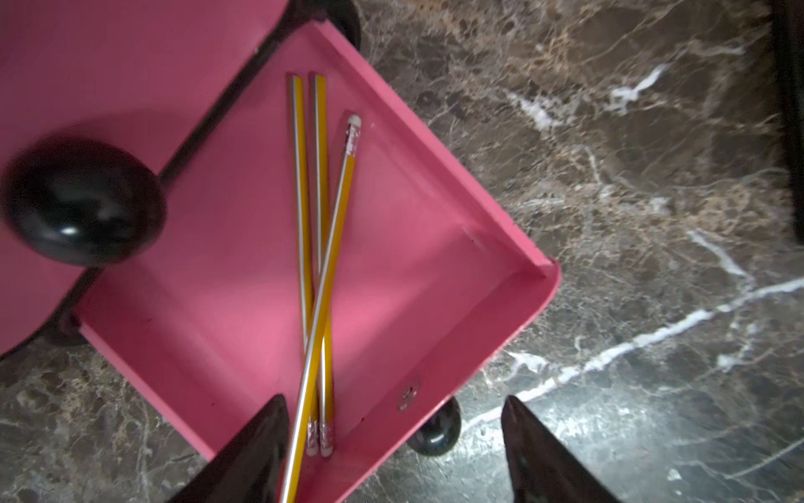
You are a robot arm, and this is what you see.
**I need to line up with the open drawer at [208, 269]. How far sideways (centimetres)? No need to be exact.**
10 centimetres left

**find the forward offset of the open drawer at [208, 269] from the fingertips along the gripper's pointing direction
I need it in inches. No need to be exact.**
roughly 3 inches

